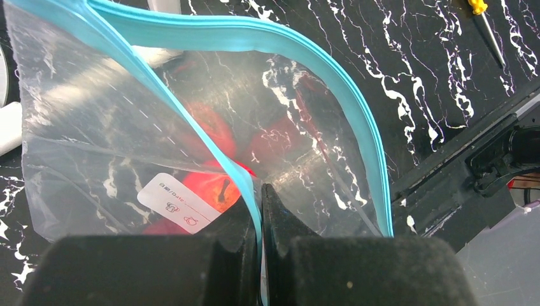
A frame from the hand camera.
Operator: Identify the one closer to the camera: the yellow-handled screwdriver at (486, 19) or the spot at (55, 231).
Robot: spot at (55, 231)
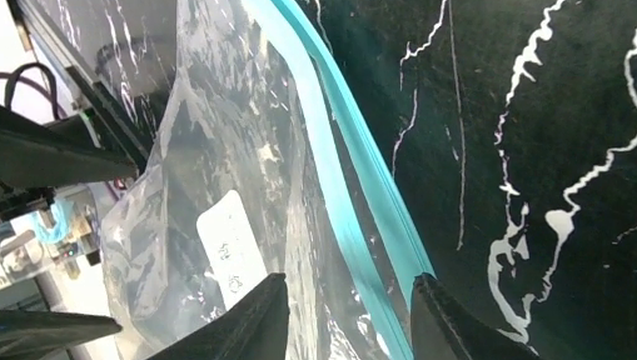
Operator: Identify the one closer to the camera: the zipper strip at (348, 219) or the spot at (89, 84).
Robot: zipper strip at (348, 219)
